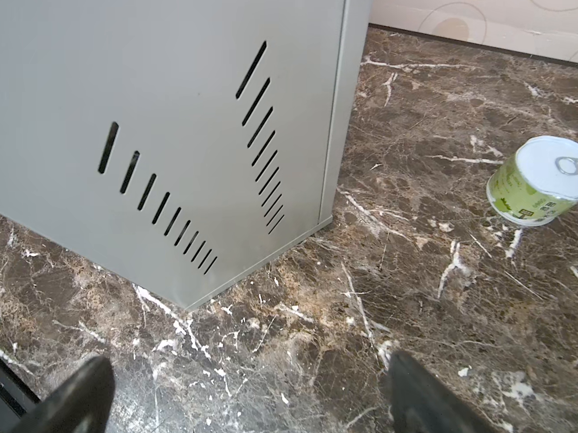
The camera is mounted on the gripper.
Question: Tell the distance of the fingers tips to the green can at (550, 175).
a) 39.0 centimeters
b) 59.5 centimeters
Answer: a)

